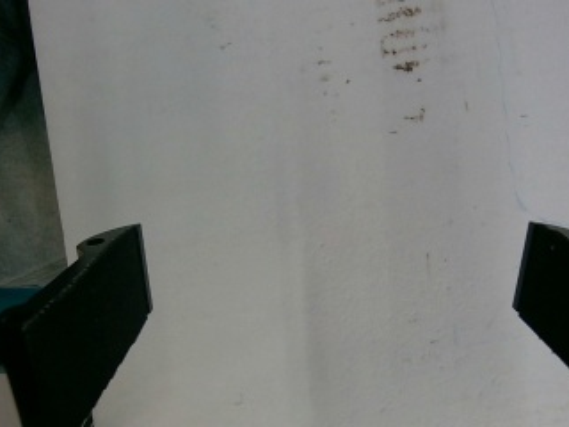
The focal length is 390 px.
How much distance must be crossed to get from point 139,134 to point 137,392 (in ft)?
0.564

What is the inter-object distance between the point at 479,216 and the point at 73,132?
0.273m

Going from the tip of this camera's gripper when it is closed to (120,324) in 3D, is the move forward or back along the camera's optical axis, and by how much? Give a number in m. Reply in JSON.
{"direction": "back", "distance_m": 0.027}

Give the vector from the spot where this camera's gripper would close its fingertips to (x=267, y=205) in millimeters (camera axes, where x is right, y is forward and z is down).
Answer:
(-21, 143, -12)

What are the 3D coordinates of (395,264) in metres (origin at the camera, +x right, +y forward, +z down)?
(0.074, 0.257, 0.034)

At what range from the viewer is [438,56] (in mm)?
251

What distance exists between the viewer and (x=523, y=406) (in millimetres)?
261

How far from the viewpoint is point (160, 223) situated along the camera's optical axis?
0.255 meters

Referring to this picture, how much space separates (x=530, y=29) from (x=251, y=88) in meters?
0.187

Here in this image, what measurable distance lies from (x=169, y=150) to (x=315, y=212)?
0.104 meters

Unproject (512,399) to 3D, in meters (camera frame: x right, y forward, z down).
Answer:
(0.157, 0.261, 0.127)

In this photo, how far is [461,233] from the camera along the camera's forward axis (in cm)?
25.6

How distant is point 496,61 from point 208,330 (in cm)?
26.0

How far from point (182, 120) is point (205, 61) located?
0.041 metres

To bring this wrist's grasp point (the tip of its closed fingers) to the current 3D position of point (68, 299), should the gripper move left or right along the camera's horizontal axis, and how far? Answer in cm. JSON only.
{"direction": "left", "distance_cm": 4.8}

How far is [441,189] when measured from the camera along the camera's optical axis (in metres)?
0.255

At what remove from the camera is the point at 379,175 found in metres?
0.254

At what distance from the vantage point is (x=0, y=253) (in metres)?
0.322

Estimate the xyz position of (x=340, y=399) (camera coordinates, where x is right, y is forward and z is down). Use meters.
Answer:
(0.038, 0.261, 0.126)

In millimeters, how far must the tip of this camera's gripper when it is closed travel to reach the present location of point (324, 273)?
149

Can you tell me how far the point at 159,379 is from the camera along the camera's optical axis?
0.852 feet

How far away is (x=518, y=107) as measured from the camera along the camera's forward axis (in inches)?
9.92
